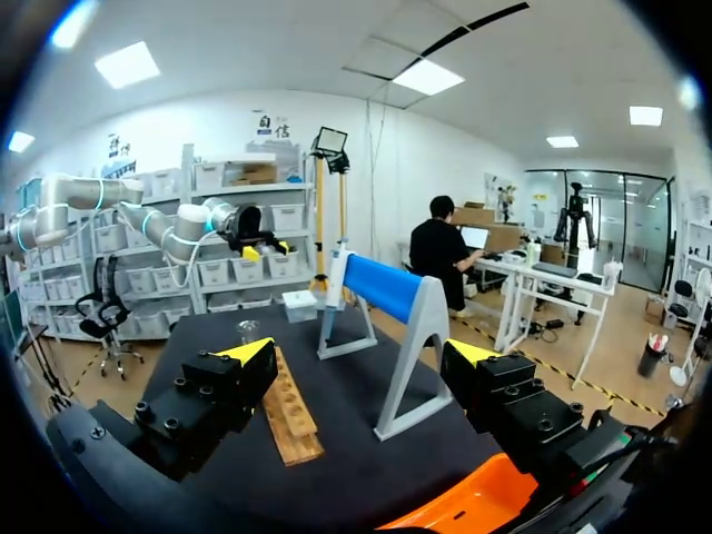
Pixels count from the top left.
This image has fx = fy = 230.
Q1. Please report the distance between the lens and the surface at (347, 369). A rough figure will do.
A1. 0.5 metres

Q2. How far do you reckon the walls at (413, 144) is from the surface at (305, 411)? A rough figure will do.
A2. 3.4 metres

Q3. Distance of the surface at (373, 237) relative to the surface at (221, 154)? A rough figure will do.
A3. 2.0 metres

